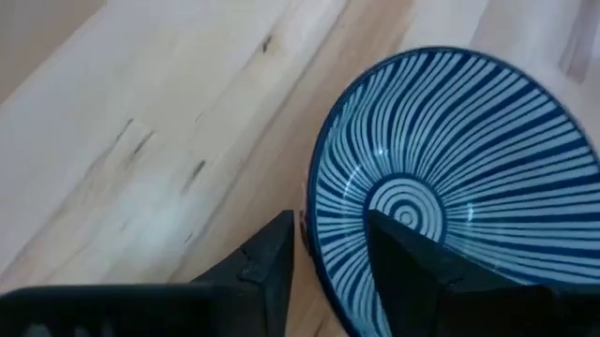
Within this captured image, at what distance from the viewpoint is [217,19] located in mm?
159

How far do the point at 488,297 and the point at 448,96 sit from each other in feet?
0.38

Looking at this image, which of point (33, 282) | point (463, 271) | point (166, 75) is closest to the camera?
point (463, 271)

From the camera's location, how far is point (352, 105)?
130mm

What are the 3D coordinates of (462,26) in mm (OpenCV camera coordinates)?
(107, -97, 202)

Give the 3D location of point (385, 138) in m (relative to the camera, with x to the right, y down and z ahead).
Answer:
(0.040, -0.016, 0.147)

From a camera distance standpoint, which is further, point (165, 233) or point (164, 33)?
point (164, 33)

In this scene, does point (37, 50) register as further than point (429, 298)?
Yes

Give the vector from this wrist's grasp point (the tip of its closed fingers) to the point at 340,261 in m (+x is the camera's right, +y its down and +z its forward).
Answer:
(0.007, 0.021, 0.025)

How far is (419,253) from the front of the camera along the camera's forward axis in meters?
0.07

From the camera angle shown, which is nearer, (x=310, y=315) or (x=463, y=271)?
(x=463, y=271)

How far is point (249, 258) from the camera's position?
6.9 centimetres

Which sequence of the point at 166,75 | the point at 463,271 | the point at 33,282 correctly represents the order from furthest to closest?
the point at 166,75 > the point at 33,282 > the point at 463,271

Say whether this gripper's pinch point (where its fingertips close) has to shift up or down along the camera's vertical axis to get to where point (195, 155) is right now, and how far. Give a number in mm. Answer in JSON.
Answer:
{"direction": "up", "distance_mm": 26}

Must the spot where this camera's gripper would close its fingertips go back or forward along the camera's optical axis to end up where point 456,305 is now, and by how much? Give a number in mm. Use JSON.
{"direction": "back", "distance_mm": 55}

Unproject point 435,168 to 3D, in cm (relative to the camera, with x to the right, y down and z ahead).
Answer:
(6.8, -0.2, 15.5)

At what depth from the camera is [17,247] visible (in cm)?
11.7

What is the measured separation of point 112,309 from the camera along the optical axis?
0.116 feet

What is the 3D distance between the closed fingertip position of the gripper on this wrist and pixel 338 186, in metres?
0.03

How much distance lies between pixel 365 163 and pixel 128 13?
138mm

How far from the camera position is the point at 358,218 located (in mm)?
144

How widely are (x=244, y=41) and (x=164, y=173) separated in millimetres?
80

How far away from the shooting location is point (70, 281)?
0.12 m

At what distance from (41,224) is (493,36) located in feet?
0.91

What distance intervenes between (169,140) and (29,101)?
59 millimetres

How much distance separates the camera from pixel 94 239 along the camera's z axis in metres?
0.12

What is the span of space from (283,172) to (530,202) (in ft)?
0.38
